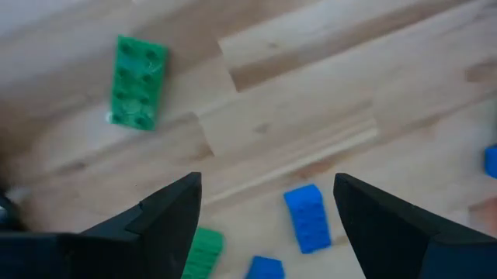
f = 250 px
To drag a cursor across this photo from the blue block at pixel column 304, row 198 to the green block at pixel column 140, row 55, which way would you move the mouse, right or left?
Left.

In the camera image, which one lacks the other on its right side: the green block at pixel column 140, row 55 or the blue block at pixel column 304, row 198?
The blue block.

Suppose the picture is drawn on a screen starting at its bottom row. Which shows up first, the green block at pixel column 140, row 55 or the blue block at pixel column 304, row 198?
The blue block.

